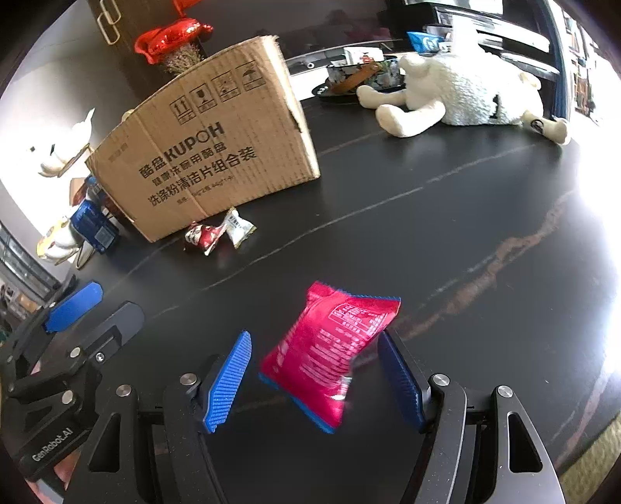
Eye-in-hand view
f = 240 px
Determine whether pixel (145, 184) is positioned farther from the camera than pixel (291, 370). Yes
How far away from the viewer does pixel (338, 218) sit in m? 0.192 m
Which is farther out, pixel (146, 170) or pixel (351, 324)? Pixel (146, 170)
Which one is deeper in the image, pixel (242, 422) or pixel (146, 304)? Pixel (146, 304)
